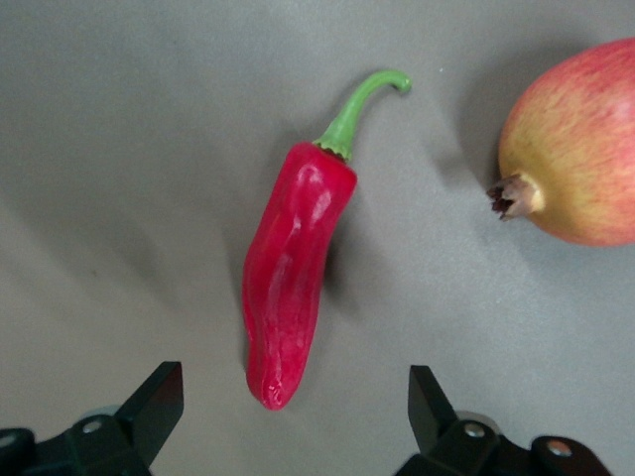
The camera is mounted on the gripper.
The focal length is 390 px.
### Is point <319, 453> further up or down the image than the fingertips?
down

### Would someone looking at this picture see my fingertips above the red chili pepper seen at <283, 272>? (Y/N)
N

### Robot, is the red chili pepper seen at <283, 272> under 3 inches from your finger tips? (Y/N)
Y

